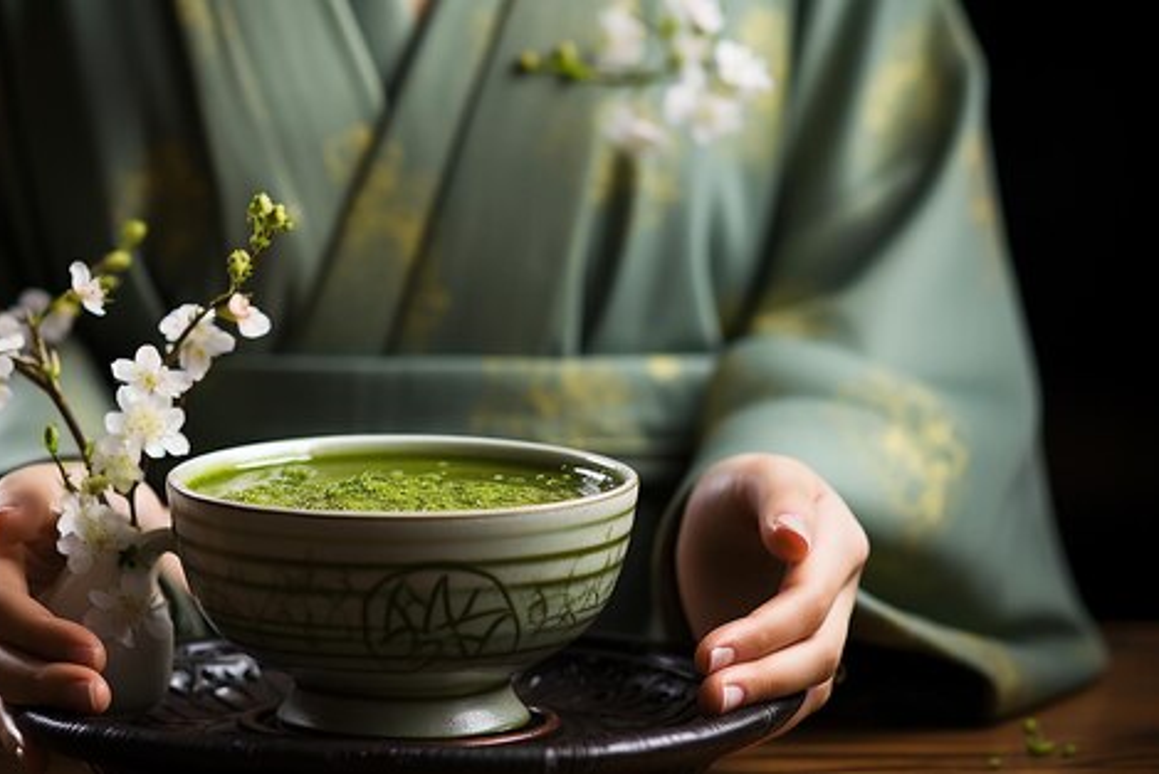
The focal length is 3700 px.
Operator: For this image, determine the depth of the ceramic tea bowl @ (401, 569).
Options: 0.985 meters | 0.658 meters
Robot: 0.985 meters
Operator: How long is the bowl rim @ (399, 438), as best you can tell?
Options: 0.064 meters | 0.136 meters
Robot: 0.136 meters
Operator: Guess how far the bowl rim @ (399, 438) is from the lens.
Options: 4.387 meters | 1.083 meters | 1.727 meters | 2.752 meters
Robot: 1.083 meters
